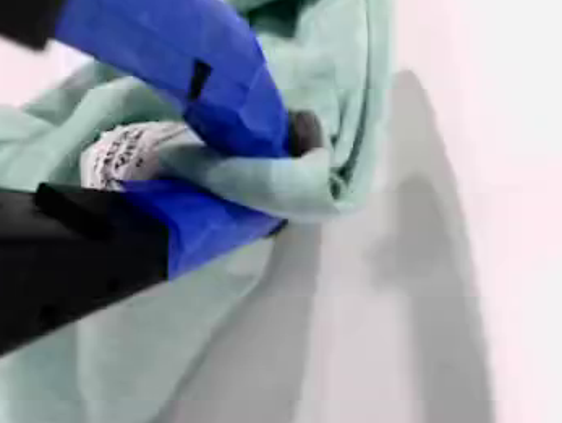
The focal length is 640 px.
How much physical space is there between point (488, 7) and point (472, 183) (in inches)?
2.02

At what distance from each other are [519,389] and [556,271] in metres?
0.03

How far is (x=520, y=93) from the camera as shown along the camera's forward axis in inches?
6.40

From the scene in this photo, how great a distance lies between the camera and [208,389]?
17.7 centimetres

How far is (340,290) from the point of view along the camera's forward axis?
16.9cm

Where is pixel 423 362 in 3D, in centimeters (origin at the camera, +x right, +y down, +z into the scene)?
(3.5, 3.7, 15.2)

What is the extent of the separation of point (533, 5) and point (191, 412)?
14.4 centimetres

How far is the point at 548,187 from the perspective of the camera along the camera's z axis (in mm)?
152

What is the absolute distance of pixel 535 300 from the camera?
14.5cm

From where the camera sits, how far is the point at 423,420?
14.7 cm

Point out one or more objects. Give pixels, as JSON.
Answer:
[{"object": "white label", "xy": [128, 154]}]

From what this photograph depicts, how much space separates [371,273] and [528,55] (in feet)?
0.23

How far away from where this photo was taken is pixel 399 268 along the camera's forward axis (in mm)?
164

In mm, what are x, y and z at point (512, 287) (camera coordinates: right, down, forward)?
(55, 18, 148)

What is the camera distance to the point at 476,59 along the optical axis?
0.562 feet
